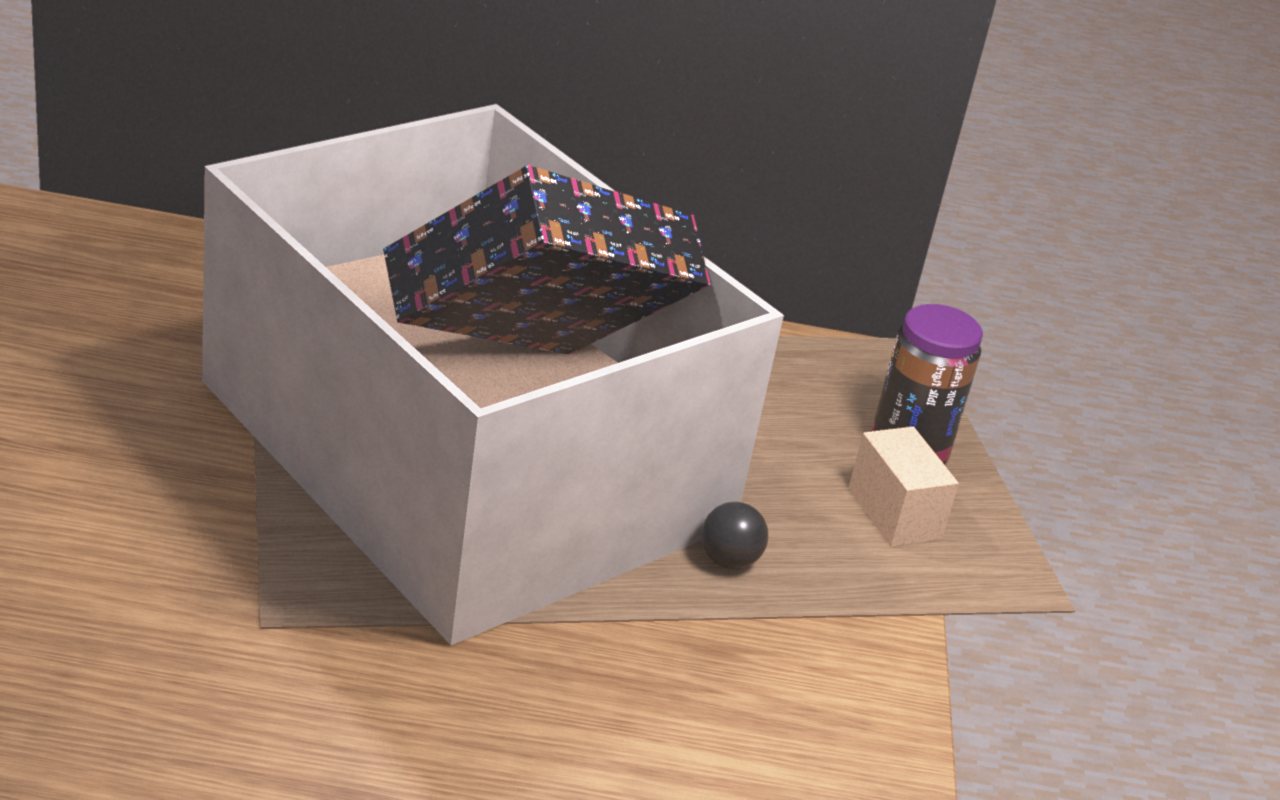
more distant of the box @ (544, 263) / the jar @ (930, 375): the jar
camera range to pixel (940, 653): 1.5 metres
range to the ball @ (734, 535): 1.5 metres
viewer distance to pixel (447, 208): 1.7 metres
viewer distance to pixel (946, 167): 2.0 metres
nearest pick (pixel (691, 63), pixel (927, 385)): pixel (927, 385)
